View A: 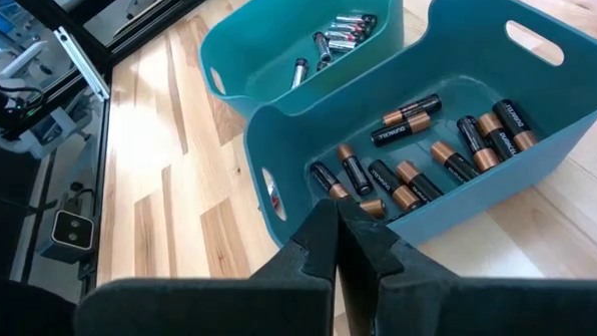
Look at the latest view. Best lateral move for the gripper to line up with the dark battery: right.
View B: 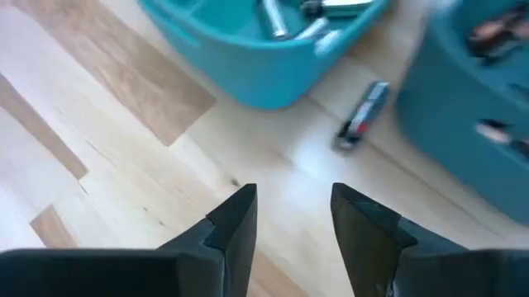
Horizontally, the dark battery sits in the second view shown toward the right.
